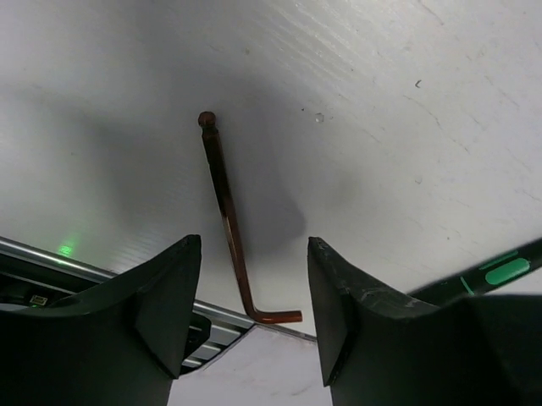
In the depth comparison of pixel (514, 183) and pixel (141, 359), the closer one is pixel (141, 359).
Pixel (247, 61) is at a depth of eleven centimetres.
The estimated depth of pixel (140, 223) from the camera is sixteen centimetres.
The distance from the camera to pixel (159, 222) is sixteen centimetres.
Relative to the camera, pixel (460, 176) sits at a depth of fourteen centimetres.
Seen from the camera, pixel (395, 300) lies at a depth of eight centimetres.
